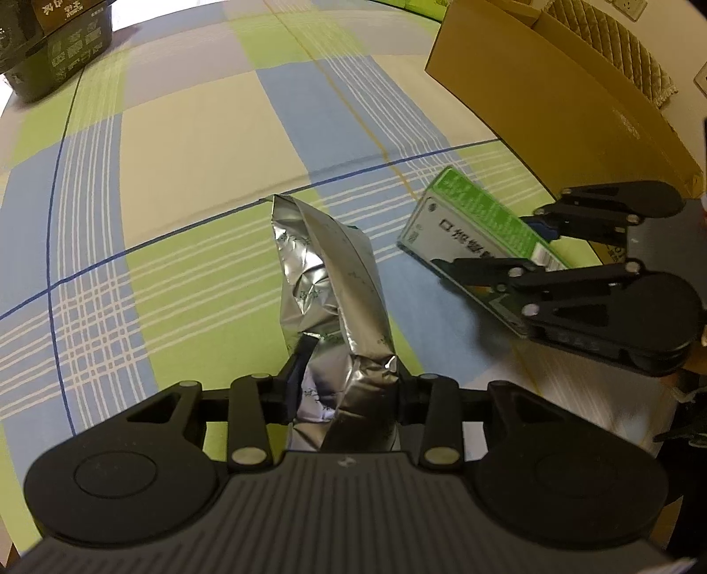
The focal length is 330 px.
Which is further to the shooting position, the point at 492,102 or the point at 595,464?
the point at 492,102

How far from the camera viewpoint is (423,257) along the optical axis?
212mm

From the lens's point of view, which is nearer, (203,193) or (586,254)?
(203,193)

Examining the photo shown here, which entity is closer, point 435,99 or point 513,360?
point 513,360

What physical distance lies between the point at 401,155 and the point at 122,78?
329mm

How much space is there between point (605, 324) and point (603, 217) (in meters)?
0.073

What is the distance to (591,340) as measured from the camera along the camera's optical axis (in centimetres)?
10.7

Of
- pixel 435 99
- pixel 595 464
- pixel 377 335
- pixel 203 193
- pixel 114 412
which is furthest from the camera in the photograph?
pixel 435 99

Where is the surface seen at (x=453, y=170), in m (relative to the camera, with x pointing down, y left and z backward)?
(-0.067, -0.062, -0.180)

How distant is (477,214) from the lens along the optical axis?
17.1cm

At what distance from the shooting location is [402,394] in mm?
107

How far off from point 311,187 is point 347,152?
0.049m

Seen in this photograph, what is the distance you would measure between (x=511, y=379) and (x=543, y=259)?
86 millimetres

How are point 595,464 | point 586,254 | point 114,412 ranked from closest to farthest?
point 595,464 → point 114,412 → point 586,254

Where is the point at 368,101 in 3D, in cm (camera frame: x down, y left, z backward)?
(-17.9, -2.0, -29.1)

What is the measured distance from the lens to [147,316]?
0.573ft

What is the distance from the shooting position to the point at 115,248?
0.186 metres

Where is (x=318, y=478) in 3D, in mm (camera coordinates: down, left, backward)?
(37, 6, -55)

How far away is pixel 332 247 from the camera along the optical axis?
0.131 meters

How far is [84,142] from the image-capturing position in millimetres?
214

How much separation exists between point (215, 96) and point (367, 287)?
260 mm

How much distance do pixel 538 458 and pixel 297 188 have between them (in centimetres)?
22.0

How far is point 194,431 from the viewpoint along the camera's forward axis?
7.6 cm
